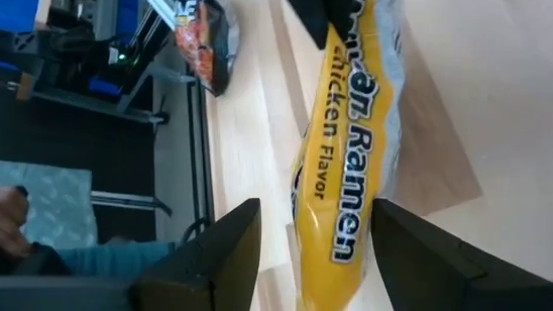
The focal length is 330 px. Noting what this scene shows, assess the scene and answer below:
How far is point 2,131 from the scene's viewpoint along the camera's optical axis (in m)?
2.106

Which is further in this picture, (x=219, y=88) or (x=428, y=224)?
(x=219, y=88)

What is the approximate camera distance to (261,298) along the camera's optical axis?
24.9 cm

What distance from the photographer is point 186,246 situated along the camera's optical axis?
0.070m

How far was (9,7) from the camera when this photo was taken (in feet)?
5.438

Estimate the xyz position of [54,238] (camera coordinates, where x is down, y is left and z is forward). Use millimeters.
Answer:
(465, 1236, 1838)

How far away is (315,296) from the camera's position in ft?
0.306

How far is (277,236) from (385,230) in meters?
0.166

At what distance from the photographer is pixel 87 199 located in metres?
2.077

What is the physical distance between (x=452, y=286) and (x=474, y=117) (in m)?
0.120

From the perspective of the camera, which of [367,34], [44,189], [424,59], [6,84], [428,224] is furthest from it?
[6,84]

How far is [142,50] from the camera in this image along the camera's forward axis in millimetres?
569

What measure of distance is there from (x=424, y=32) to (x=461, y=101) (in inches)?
1.94

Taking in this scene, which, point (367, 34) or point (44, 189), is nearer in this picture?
point (367, 34)

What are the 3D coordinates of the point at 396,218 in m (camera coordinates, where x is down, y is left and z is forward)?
(0.017, -0.032, 0.086)

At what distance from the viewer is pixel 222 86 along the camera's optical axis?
1.144 feet

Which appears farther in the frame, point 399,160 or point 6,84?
point 6,84

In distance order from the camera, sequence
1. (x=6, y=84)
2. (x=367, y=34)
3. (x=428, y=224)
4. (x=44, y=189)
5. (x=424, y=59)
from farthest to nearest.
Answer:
1. (x=6, y=84)
2. (x=44, y=189)
3. (x=424, y=59)
4. (x=367, y=34)
5. (x=428, y=224)

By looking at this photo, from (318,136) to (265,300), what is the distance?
0.617 ft

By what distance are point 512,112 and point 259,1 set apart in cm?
26.7

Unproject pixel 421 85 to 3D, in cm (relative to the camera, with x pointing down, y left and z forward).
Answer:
(-3.9, -8.1, 17.9)

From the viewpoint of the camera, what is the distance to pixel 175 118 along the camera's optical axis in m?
2.473

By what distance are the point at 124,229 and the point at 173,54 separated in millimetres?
1569
